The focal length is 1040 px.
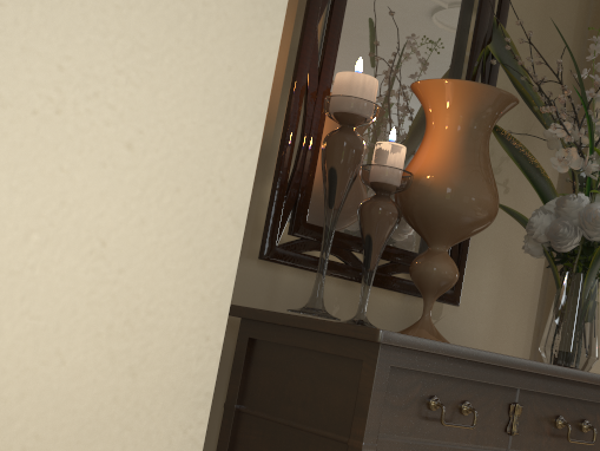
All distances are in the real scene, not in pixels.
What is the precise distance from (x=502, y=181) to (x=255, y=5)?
2150mm

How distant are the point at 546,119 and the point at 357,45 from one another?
19.0 inches

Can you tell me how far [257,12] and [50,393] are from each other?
0.21 m

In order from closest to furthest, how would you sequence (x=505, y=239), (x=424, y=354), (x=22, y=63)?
(x=22, y=63) < (x=424, y=354) < (x=505, y=239)

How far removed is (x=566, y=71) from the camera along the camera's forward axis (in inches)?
108

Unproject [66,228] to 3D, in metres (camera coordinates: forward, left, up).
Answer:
(0.45, 0.10, 0.00)

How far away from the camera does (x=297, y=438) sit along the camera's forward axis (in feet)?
6.03

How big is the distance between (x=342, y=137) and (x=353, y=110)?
0.05 meters

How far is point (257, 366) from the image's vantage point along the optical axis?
196 cm

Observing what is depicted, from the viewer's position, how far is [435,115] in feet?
7.07

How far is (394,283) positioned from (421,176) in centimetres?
31

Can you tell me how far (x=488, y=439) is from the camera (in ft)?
6.29

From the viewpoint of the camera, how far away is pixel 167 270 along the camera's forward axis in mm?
485

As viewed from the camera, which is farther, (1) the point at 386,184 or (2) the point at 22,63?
(1) the point at 386,184

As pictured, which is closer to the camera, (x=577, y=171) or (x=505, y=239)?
(x=577, y=171)

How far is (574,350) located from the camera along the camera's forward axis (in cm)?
217

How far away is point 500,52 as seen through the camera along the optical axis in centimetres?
249

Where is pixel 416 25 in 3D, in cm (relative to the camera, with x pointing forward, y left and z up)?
(238, -27, 45)

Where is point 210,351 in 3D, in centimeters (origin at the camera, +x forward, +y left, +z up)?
(50, 4, -6)

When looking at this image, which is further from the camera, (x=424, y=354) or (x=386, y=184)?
(x=386, y=184)

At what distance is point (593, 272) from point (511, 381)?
389 mm

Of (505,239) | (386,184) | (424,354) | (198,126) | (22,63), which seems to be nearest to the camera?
(22,63)

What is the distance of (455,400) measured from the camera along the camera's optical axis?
186 centimetres
